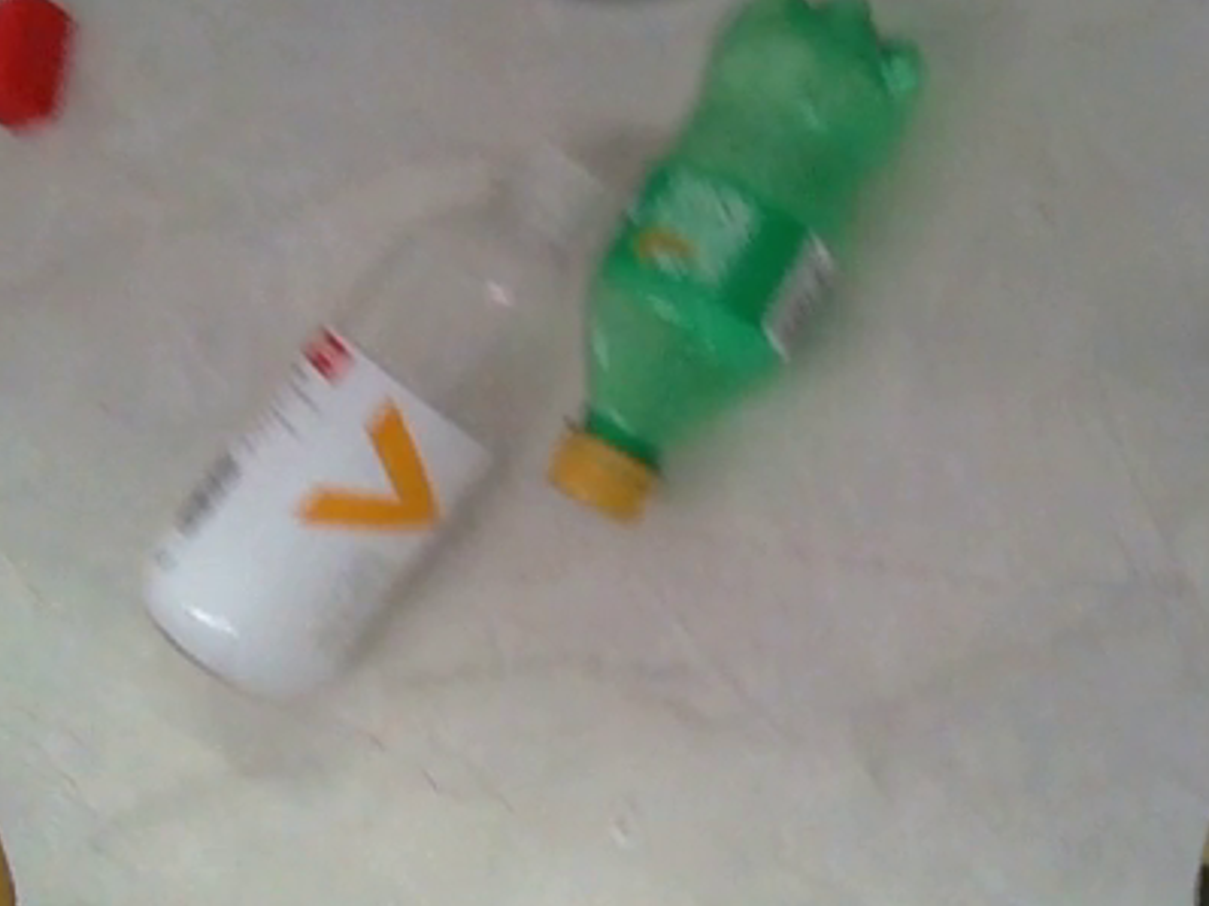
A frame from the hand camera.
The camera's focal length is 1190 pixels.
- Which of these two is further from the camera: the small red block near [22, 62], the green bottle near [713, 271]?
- The small red block.
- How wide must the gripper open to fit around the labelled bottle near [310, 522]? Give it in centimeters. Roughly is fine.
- About 7 centimeters.
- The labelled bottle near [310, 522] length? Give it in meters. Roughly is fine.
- About 0.18 meters.
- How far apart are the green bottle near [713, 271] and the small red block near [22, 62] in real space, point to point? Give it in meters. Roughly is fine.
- About 0.40 meters.
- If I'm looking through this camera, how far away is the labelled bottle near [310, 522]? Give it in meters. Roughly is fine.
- About 0.34 meters.
